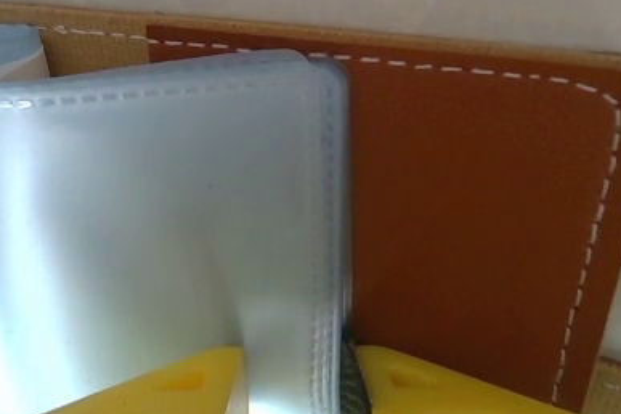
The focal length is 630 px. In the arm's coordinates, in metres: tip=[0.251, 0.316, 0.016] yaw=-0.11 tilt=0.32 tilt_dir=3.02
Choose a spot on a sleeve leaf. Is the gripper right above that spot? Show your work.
Sleeve leaf: at (135, 219)
Spot straight below the gripper: (297, 377)
Error right in the picture ≈ -0.018 m
Error up in the picture ≈ 0.029 m
Picture right, in the arm's axes = (cos(yaw), sin(yaw)) = (cos(-0.11), sin(-0.11)) = (0.994, -0.110)
Picture up, in the arm's axes = (-sin(yaw), cos(yaw)) = (0.110, 0.994)
Move = error right × picture right + error up × picture up = -0.018 × (0.994, -0.110) + 0.029 × (0.110, 0.994) = (-0.015, 0.031) m
New position = tip + move = (0.251, 0.316) + (-0.015, 0.031) = (0.236, 0.347) m
Distance to move = √((-0.015)² + 0.031²) = 0.034 m
Lined up (within 0.02 m)? 0.034 ≥ 0.02, so no
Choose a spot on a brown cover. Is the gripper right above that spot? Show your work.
Brown cover: at (488, 219)
Spot straight below the gripper: (297, 377)
Error right in the picture ≈ 0.023 m
Error up in the picture ≈ 0.031 m
Picture right, in the arm's axes = (cos(yaw), sin(yaw)) = (cos(-0.11), sin(-0.11)) = (0.994, -0.110)
Picture up, in the arm's axes = (-sin(yaw), cos(yaw)) = (0.110, 0.994)
Move = error right × picture right + error up × picture up = 0.023 × (0.994, -0.110) + 0.031 × (0.110, 0.994) = (0.026, 0.028) m
New position = tip + move = (0.251, 0.316) + (0.026, 0.028) = (0.277, 0.344) m
Distance to move = √(0.026² + 0.028²) = 0.038 m
Lined up (within 0.02 m)? 0.038 ≥ 0.02, so no
